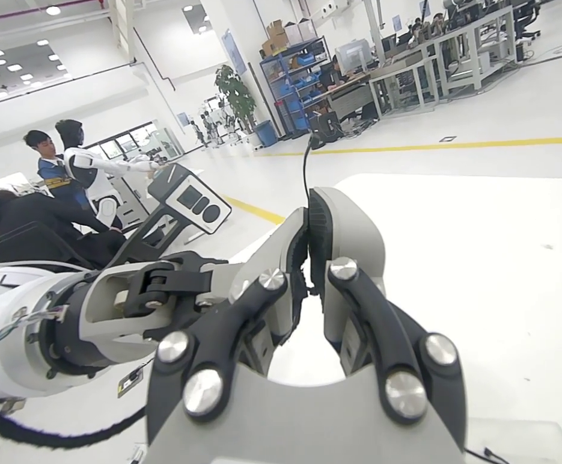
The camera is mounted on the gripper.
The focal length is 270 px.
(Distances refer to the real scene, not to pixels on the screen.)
1. Estimate the distance that separates the point at (388,400) and the point at (331,16). Answer in a sentence.
Measured point to point, the point at (388,400) and the point at (331,16) are 698 centimetres apart.
2. What's the camera's distance to the point at (258,36)? Answer in a sentence.
The point at (258,36) has a depth from the camera of 422 centimetres.
3. How much more distant than the point at (543,332) is the point at (331,16)? Answer in a sentence.
Along the depth axis, the point at (331,16) lies beyond the point at (543,332) by 491 centimetres.
4. Under 5 centimetres from the camera, the point at (360,352)? Reply YES or NO.
NO
